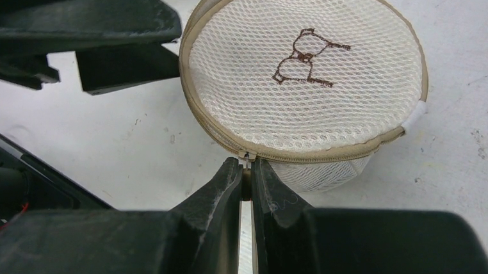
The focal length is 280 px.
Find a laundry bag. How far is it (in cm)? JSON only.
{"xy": [303, 69], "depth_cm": 17.5}
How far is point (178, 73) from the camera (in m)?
0.211
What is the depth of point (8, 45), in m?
0.106
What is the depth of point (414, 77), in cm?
17.2
